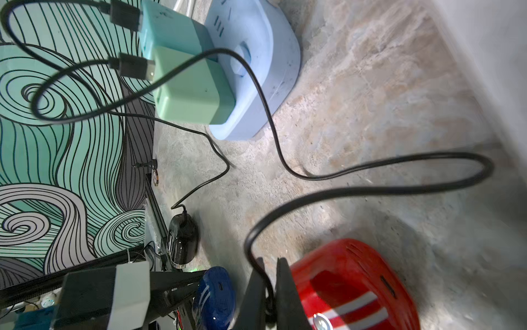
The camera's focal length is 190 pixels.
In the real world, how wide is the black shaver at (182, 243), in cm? About 4.9 cm.
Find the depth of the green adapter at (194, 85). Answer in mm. Around 115 mm.
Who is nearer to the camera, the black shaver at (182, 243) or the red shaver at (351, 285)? Should be the red shaver.
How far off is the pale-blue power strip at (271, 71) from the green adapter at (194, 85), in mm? Estimated: 48 mm.
